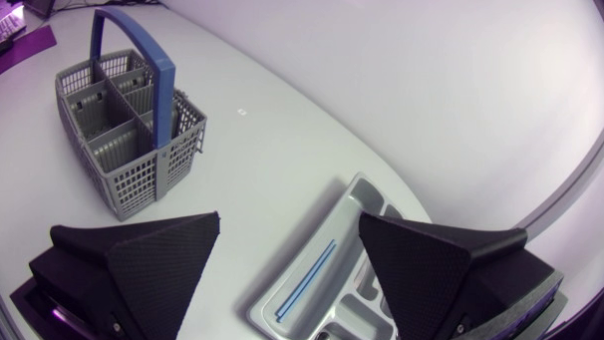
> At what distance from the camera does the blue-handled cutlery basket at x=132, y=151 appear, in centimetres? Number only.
22.8
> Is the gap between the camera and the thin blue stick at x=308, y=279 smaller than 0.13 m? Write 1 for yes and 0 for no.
0
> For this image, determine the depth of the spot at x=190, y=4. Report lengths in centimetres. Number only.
64.4
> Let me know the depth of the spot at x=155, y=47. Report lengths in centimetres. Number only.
14.3
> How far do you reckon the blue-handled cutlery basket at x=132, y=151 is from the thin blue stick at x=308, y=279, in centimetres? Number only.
30.8
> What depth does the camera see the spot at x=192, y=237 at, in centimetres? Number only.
7.5
